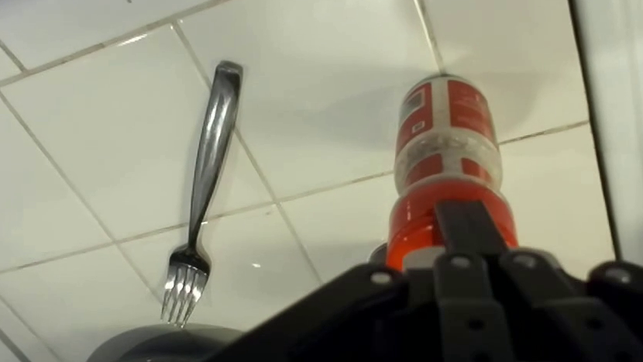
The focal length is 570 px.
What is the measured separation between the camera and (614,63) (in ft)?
0.805

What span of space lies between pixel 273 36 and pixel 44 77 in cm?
12.5

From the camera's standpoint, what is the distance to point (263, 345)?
0.333 feet

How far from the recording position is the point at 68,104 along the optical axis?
1.011 ft

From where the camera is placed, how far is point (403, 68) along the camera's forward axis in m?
0.262

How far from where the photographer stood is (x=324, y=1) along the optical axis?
25.1 cm

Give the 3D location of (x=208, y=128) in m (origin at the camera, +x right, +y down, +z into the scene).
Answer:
(-0.057, -0.027, 0.296)

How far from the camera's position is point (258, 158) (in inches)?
12.08

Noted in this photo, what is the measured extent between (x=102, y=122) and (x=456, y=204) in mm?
219

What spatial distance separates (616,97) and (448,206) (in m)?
0.146

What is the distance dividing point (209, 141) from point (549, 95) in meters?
0.171

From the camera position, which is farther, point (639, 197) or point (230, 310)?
point (230, 310)

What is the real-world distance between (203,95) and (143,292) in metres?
0.161

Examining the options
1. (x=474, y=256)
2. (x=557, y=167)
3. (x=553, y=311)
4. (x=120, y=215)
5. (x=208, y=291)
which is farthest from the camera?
(x=208, y=291)

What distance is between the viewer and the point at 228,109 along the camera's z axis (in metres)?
0.288

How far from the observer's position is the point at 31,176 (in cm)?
34.2

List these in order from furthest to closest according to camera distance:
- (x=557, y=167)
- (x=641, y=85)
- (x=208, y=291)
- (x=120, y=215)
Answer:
(x=208, y=291) > (x=120, y=215) > (x=557, y=167) > (x=641, y=85)

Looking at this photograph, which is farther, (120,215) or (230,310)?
(230,310)

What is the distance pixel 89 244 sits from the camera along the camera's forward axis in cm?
36.8

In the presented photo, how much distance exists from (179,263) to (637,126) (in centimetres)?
26.4

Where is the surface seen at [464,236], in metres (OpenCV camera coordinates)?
(0.036, 0.014, 0.141)

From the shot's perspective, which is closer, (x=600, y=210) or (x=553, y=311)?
(x=553, y=311)

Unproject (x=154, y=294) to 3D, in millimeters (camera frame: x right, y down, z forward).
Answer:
(-109, 75, 385)
